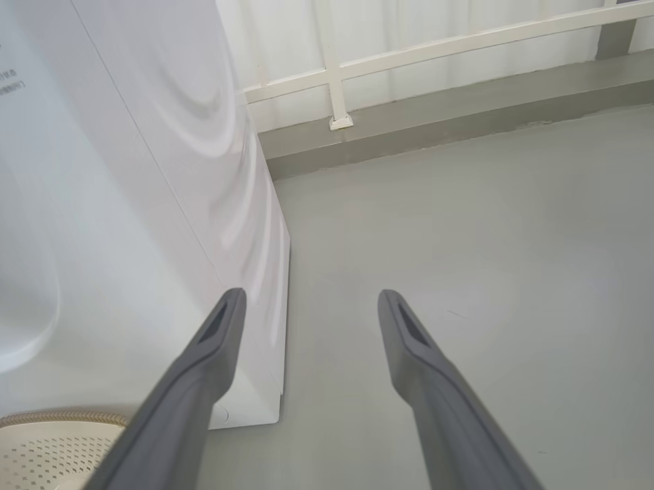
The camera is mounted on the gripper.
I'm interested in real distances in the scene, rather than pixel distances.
Q: dist the spot at pixel column 204, row 303 to the spot at pixel column 98, row 383?
A: 19.2 centimetres.
Q: What depth does the camera see the spot at pixel column 564, row 271 at?
A: 58.6 centimetres.
Q: Please report how much more distance separates the camera from the spot at pixel column 98, row 383 than from the spot at pixel column 204, row 303.
A: 6.0 centimetres.
